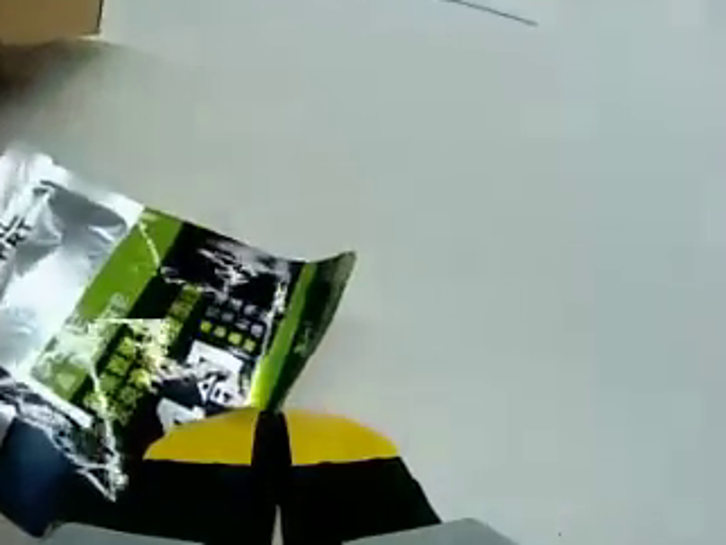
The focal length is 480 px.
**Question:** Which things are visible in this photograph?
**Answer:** The photograph shows a shiny packet, a black and yellow gripper, a pale surface, a partly visible tan object and a thin dark line.

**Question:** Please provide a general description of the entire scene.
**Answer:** A shiny packet with green, black and silver areas is located at the left, beside the tips of a black and yellow gripper at the bottom. The surface behind them is pale and largely empty. A tan object is partly visible in the upper left corner.

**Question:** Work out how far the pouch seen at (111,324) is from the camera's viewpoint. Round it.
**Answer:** 14 cm.

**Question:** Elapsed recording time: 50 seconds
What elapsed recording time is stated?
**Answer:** The stated elapsed recording time is 50 seconds.

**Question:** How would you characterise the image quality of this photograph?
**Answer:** The image is somewhat blurry, and bright reflections appear on the shiny packet.

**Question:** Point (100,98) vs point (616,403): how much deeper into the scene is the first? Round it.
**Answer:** 6 cm.

